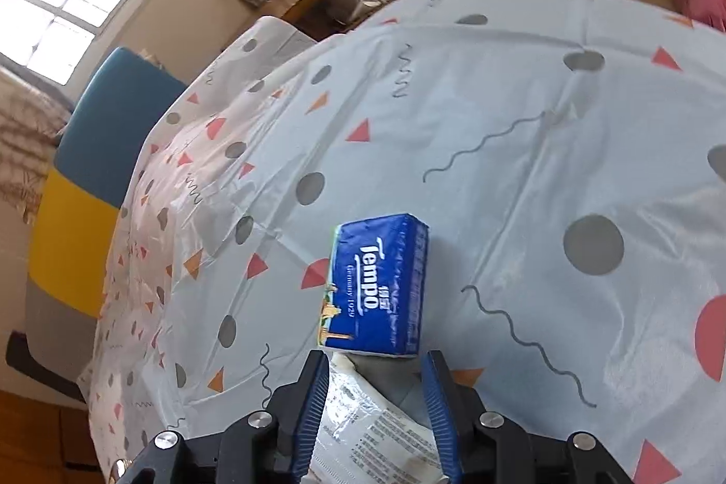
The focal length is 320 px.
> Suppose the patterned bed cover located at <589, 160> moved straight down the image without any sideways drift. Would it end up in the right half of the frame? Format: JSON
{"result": "yes"}
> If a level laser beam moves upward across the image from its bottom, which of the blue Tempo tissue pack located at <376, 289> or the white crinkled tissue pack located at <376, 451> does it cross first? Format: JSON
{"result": "the white crinkled tissue pack"}
